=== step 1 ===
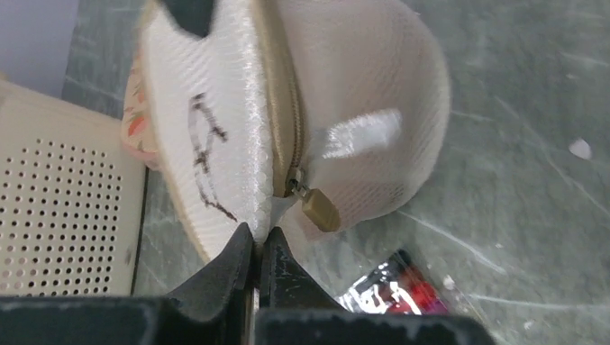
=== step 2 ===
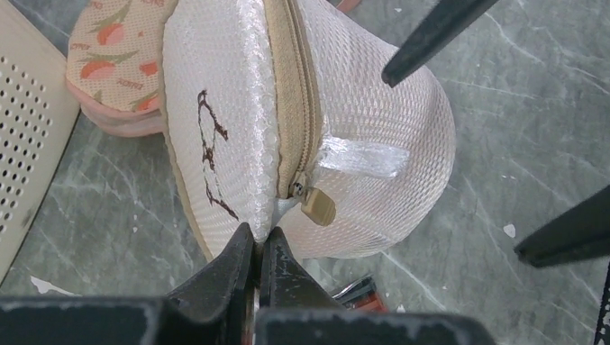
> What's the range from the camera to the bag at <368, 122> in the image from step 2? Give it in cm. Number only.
15.6
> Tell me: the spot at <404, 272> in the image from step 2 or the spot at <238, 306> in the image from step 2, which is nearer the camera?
spot at <238, 306> in the image from step 2
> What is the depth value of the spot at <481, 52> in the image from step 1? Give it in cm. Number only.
26.3
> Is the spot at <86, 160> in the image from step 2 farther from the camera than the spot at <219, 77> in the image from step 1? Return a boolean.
True
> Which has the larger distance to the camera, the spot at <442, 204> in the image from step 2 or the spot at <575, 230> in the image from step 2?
spot at <442, 204> in the image from step 2
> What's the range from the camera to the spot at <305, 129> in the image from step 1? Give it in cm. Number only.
12.4
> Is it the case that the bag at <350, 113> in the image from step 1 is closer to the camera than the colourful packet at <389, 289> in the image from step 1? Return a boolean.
True
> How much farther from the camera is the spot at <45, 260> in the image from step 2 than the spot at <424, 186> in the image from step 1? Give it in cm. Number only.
4.9
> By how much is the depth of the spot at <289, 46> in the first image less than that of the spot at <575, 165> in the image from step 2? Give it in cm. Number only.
20.0
